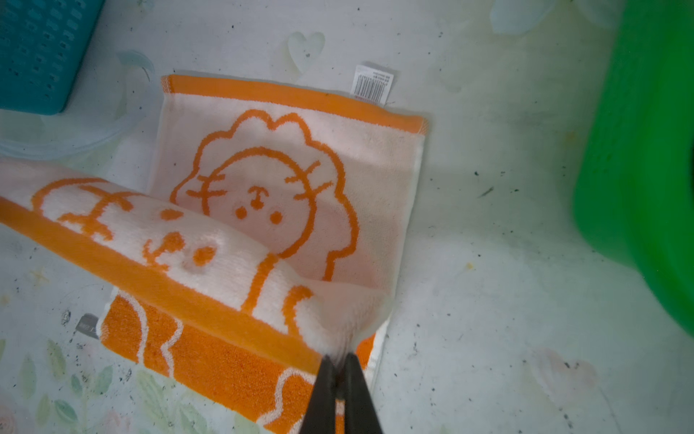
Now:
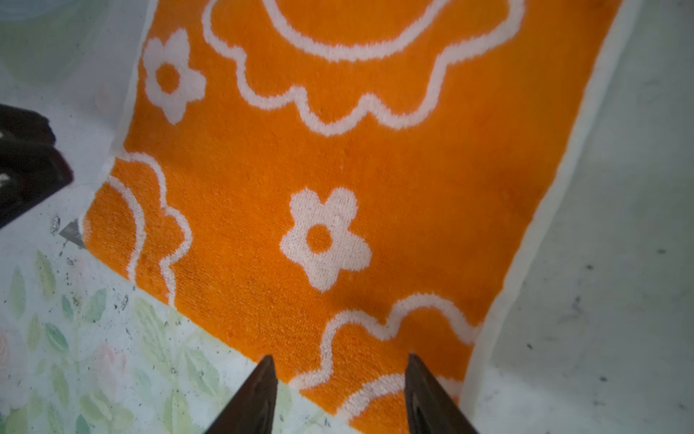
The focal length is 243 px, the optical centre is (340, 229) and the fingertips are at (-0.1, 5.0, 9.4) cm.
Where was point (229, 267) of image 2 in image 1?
[211, 345]
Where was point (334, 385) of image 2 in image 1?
[284, 419]
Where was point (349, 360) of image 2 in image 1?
[293, 400]
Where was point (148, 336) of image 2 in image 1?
[149, 399]
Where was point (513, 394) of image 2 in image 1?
[391, 405]
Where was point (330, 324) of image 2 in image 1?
[280, 377]
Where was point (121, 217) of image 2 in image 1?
[130, 318]
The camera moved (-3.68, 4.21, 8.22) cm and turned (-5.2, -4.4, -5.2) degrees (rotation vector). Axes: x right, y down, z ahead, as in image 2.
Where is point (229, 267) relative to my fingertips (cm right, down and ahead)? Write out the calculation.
In image 1: (211, 345)
Lens distortion: small, but non-square pixels can throw off triangulation
Depth by eye ~ 14.5 cm
Right of the camera ~ -6.6 cm
Down from the camera ~ 2.1 cm
Offset = (right, down, depth) - fingertips = (-6.6, 2.1, 14.5) - (-0.1, 5.0, 9.4) = (-6.5, -2.9, 5.1) cm
Between the fingers? no
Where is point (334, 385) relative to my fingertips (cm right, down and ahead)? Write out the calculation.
In image 1: (284, 419)
Lens distortion: small
With the camera's turn undone = (284, 419) rotated by (5.2, 4.4, 5.2) degrees = (291, 379)
Parallax in x = 291 - 334 = -43 px
Pixels from centre = 291 - 340 = -49 px
Depth = (focal length * move right - pixels from centre * move ahead) / parallax = (243 * (-3.68) - (-49) * 8.22) / (-43) = (-894.24 - (-402.78)) / (-43) = -491.46 / (-43) = 11.4 cm
Right of the camera ~ -0.3 cm
Down from the camera ~ 6.8 cm
Offset = (right, down, depth) - fingertips = (-0.3, 6.8, 11.4) - (-0.1, 5.0, 9.4) = (-0.2, 1.8, 2.0) cm
Between the fingers? no
